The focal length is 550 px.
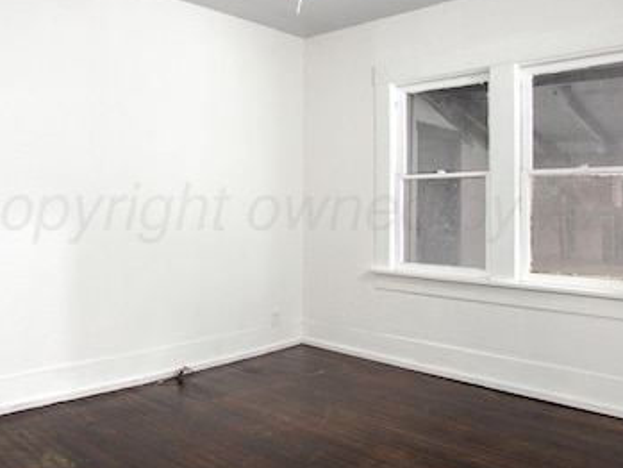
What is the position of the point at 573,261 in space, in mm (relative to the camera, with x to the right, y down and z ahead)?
(1668, 172, 3989)

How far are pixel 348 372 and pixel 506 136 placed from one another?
2024 mm

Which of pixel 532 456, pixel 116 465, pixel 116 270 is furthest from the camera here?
pixel 116 270

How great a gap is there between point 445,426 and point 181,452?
5.05 ft

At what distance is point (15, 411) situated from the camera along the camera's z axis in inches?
122

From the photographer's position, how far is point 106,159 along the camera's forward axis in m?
3.56

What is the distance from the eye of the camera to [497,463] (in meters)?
2.96

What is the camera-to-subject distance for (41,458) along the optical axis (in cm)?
259

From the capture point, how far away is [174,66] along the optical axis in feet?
13.0

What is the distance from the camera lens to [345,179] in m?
4.87

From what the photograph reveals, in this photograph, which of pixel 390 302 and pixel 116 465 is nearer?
pixel 116 465

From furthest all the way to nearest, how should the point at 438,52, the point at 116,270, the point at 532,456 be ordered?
the point at 438,52
the point at 116,270
the point at 532,456

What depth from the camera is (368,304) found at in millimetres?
4764

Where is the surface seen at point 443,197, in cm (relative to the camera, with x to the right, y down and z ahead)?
(99, -29, 454)

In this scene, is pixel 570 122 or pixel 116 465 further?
pixel 570 122

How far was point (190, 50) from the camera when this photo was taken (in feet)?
13.4

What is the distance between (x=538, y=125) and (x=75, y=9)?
320 cm

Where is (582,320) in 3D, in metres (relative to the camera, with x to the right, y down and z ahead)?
(1.66, 0.54, 3.86)

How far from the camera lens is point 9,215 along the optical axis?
3079 mm

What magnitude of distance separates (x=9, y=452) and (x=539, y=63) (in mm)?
3996

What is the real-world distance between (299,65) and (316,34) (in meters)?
0.30

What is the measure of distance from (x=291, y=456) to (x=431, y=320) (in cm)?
194

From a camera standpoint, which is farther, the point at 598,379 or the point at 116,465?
the point at 598,379
